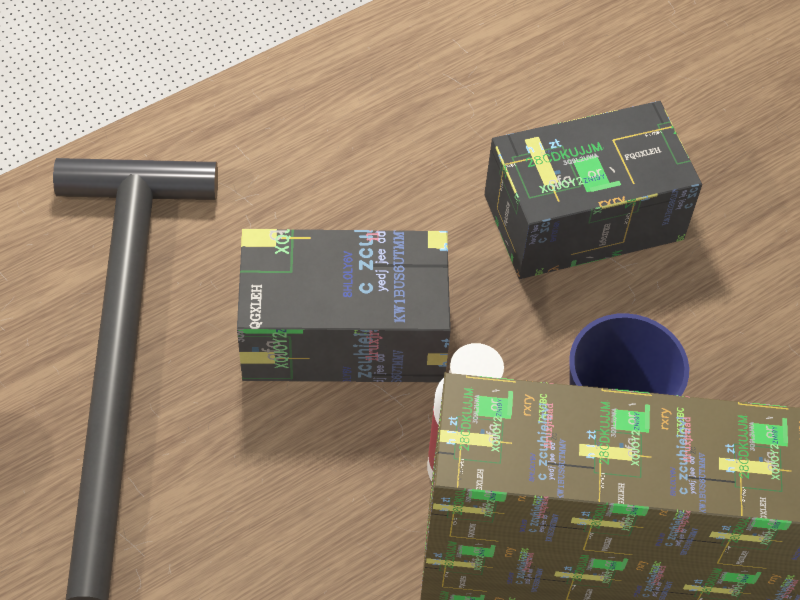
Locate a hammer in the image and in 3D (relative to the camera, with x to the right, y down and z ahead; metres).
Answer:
(117, 340), at (-0.180, 0.026, 0.985)

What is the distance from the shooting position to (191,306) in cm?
103.1

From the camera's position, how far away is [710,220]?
3.555 ft

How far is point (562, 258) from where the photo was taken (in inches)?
41.11

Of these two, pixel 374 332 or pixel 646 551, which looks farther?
pixel 374 332

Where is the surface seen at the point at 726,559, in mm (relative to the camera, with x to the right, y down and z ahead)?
(175, 139, 827)

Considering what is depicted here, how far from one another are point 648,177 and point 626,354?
0.128 m

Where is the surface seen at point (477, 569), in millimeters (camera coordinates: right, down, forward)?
(44, 152, 870)

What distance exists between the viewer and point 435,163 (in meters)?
1.102

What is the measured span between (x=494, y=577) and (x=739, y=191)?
1.223 feet

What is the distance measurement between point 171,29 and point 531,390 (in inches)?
60.40

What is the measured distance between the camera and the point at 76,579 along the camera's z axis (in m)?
0.900

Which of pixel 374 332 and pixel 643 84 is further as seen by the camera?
pixel 643 84

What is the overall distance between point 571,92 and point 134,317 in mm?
369

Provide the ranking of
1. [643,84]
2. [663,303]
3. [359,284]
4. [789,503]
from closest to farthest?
[789,503]
[359,284]
[663,303]
[643,84]

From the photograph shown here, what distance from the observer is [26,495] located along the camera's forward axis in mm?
953

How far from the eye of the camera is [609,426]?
0.808 meters

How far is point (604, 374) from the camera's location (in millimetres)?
983
